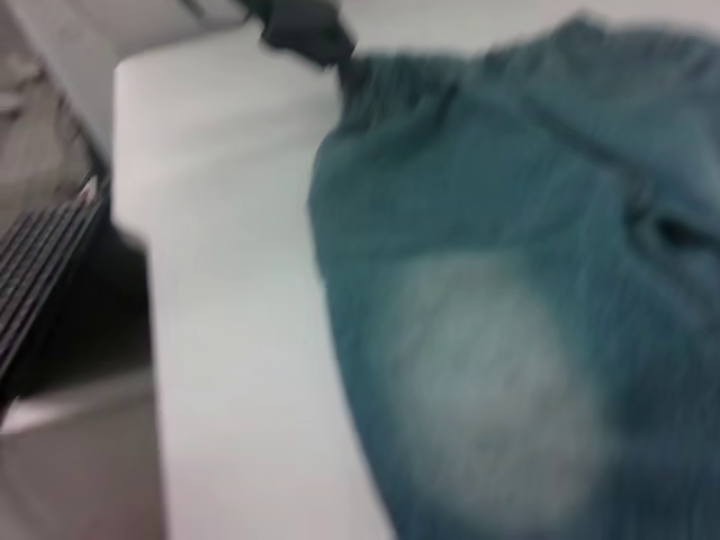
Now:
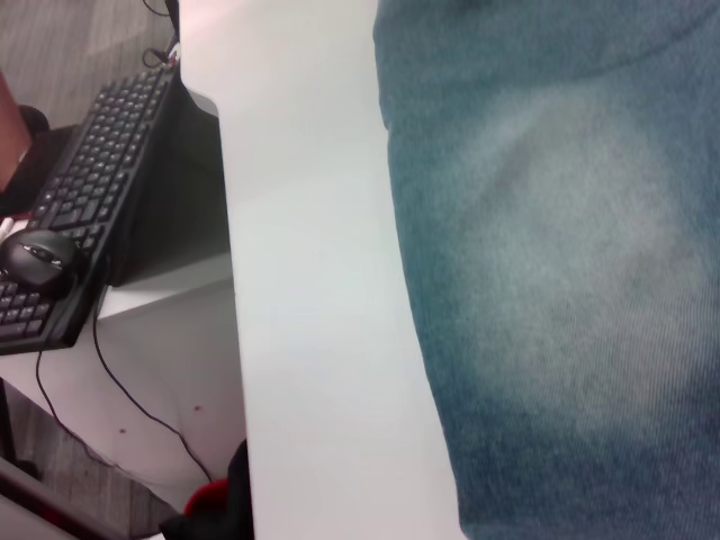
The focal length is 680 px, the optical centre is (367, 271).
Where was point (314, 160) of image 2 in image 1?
[246, 294]
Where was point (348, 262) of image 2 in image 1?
[275, 384]
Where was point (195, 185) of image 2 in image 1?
[111, 311]
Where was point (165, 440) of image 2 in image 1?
out of view
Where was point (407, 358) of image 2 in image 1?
[326, 468]
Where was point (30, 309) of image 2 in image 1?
out of view
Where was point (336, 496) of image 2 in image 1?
out of view
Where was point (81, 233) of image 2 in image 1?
out of view
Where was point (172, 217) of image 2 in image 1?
[85, 342]
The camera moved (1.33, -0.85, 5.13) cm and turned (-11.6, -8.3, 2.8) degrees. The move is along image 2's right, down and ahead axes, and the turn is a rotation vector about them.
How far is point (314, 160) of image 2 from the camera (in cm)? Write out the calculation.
Match in image 1: (246, 294)
Lens distortion: small
Corrected for the turn = (246, 294) rotated by (11.6, 8.3, -2.8) degrees = (343, 159)
Parallax in x = 343 - 314 = 29 px
Pixels from centre = 343 - 367 = -24 px
Depth = (focal length * move right - pixels from centre * move ahead) / parallax = (680 * 1.33 - (-24) * 5.13) / 29 = (904.4 - (-123.12)) / 29 = 1027.52 / 29 = 35.4 cm
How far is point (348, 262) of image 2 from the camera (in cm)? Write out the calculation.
Match in image 1: (275, 384)
Lens distortion: small
Corrected for the turn = (275, 384) rotated by (11.6, 8.3, -2.8) degrees = (377, 247)
Parallax in x = 377 - 348 = 29 px
Pixels from centre = 377 - 367 = 10 px
Depth = (focal length * move right - pixels from centre * move ahead) / parallax = (680 * 1.33 - 10 * 5.13) / 29 = (904.4 - 51.3) / 29 = 853.1 / 29 = 29.4 cm
